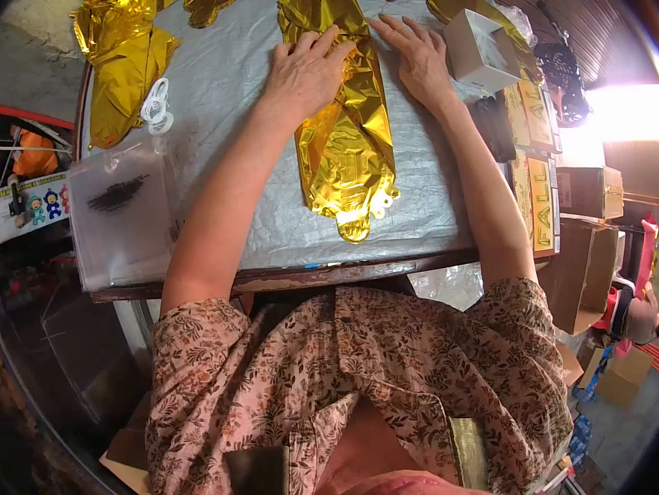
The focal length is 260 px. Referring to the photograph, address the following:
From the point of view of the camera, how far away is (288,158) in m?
0.31

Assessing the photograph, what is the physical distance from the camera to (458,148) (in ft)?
0.95

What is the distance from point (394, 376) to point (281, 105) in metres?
0.30

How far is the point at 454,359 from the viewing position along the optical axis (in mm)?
224

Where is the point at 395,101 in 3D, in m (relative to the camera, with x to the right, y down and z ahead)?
(0.098, -0.209, 0.314)

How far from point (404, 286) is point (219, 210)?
395mm

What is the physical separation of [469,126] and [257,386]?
0.39m

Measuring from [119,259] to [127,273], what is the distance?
25 mm

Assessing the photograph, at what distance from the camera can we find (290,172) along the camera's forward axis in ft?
1.03

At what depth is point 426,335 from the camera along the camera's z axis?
26.6cm

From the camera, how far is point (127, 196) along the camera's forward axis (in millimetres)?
278

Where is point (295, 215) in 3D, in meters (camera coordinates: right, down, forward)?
(-0.043, -0.041, 0.323)

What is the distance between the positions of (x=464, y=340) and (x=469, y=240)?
16.3 centimetres

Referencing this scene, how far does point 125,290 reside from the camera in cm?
29.8

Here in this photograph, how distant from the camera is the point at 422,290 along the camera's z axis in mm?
1194

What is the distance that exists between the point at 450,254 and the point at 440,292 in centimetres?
96.5

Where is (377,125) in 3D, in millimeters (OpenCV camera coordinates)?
(66, -163, 310)

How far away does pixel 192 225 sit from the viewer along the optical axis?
240 mm
